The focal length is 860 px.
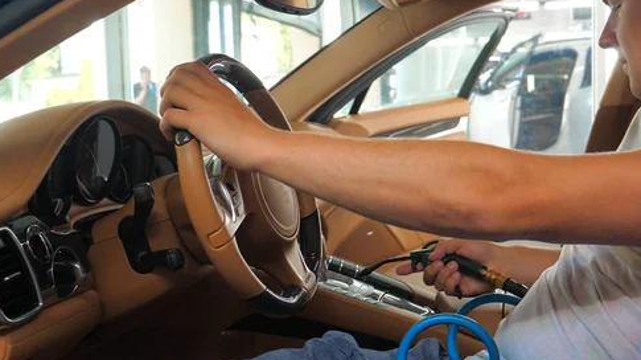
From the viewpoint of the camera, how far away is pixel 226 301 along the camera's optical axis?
1965 millimetres

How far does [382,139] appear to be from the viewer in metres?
1.06

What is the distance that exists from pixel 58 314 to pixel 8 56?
0.55 metres

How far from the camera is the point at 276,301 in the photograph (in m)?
1.48

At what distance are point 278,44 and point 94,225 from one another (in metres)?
5.89

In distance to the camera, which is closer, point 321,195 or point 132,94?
point 321,195

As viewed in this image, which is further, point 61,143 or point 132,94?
point 132,94

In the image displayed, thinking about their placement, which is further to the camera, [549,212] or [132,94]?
[132,94]

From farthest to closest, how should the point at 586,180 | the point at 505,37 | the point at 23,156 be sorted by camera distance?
the point at 505,37
the point at 23,156
the point at 586,180

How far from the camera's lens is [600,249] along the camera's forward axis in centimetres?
123

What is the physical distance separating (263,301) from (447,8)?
4.27 ft

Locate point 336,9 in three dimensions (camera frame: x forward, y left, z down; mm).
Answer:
(6003, -111, -1190)

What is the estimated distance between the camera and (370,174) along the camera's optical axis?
1010 millimetres

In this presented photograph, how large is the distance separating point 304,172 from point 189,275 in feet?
2.10

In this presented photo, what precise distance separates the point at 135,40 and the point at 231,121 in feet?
21.2

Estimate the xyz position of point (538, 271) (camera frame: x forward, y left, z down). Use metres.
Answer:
(1.52, -0.39, 0.16)

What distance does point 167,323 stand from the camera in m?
1.89

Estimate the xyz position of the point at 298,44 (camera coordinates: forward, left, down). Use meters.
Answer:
(7.12, 0.19, -1.12)

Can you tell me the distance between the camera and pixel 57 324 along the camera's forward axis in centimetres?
136

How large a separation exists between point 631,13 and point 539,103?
6140 millimetres

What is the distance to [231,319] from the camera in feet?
6.68

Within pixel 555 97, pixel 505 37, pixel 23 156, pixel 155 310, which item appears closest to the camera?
pixel 23 156

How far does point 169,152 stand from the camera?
175 centimetres
